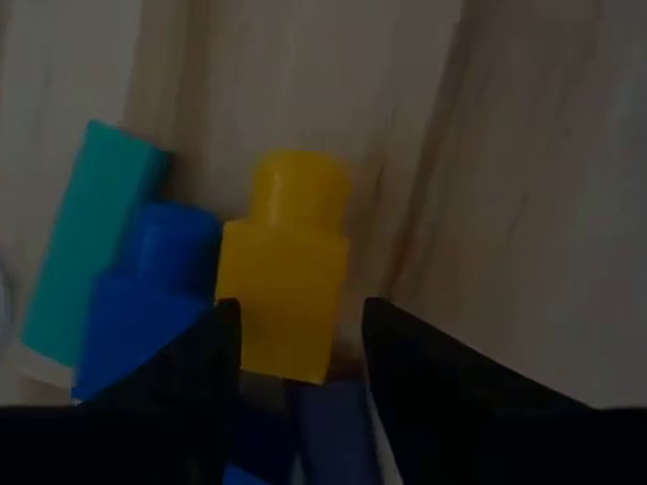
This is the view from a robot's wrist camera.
### Putting the teal block at pixel (92,243) into the spot the yellow block at pixel (286,271) currently occupies means moving it which way in the image, right or left?
right

### Moving a pointer rightward across the image, is the yellow block at pixel (286,271) reached after the teal block at pixel (92,243)?
yes

### Would pushing the blue block at pixel (147,303) toward the gripper mean moving it rightward in the camera's view?
yes

### Is the blue block at pixel (147,303) neither left of the centre nor in the exact middle of the photo?
no

